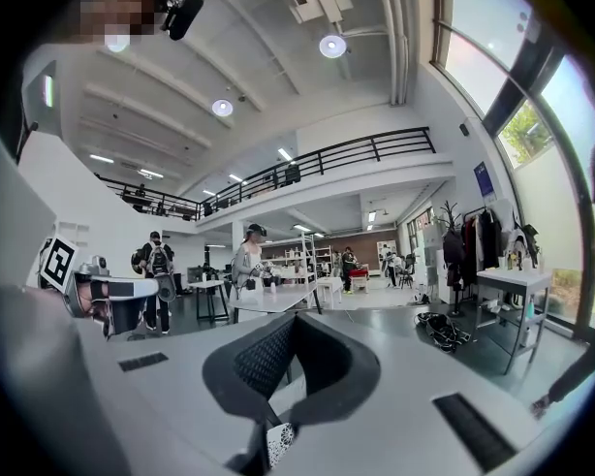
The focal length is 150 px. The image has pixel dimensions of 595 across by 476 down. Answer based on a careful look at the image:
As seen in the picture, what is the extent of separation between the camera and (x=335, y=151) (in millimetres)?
3077

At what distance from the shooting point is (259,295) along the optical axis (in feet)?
5.421

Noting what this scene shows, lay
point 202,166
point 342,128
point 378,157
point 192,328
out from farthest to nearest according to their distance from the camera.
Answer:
point 202,166, point 342,128, point 378,157, point 192,328

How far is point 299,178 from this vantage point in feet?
11.385

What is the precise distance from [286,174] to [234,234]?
7.080 ft

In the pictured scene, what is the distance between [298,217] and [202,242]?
4.644 m

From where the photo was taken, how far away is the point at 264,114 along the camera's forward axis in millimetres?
4045

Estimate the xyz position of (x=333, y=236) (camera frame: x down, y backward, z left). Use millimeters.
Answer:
(-92, -6725, -1699)

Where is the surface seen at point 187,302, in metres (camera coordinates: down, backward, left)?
(1.872, -3.440, 3.200)

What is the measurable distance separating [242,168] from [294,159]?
3.873 m

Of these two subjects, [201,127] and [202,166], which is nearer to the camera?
[201,127]

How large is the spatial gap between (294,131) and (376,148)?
2.400m

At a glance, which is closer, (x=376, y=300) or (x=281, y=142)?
(x=376, y=300)

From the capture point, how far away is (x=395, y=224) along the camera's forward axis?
5.670 meters

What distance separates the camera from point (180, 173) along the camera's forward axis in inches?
241.89

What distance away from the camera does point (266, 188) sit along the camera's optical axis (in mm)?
3796

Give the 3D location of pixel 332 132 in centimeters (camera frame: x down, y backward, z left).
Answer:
(-269.5, -322.0, -89.6)

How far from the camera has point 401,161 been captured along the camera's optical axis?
7.263 feet

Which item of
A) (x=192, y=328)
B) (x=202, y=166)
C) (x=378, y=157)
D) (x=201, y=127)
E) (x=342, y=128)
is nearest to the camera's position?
(x=192, y=328)

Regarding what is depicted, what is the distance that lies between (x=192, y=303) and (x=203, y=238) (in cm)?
347.6

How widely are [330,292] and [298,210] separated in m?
2.425

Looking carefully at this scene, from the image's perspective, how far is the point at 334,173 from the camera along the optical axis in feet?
9.032

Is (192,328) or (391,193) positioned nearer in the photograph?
(192,328)
